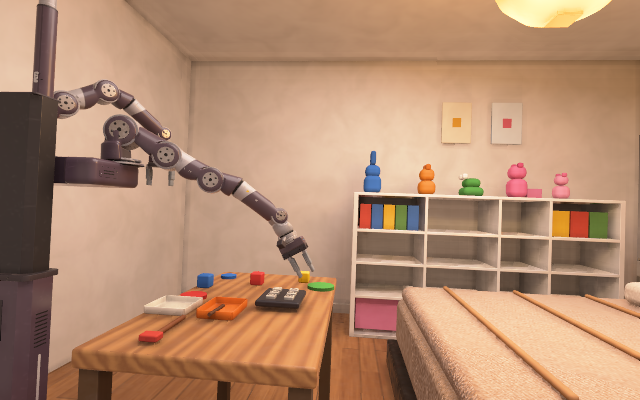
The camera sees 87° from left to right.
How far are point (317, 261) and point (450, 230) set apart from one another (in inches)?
54.79

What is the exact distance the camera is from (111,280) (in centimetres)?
268.6

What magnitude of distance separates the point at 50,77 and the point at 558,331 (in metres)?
2.222

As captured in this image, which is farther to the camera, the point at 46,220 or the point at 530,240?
the point at 530,240

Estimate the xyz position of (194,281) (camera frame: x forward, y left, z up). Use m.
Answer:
(3.796, 1.399, -0.908)

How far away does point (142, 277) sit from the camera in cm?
308.7

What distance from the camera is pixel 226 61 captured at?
381.6cm

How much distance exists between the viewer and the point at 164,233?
11.241ft

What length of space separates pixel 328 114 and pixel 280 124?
1.764 ft

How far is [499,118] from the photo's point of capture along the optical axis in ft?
11.483

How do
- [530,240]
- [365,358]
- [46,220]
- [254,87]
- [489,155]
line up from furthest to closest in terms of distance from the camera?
[254,87]
[489,155]
[530,240]
[365,358]
[46,220]

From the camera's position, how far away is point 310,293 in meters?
1.420

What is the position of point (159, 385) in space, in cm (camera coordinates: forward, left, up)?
(205.2, 96.7, -111.8)

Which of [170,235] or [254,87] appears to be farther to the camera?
[254,87]

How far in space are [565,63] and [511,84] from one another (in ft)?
1.854

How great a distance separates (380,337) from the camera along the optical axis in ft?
9.545

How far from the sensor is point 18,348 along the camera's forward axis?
89.2 centimetres

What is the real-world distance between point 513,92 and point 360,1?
6.432 feet

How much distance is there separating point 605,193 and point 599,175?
18.9cm

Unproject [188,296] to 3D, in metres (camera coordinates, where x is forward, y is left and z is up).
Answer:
(1.219, 0.471, -0.345)

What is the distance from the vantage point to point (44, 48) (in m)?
1.032

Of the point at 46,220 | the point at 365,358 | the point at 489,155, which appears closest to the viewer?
the point at 46,220

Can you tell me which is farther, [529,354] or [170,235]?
[170,235]
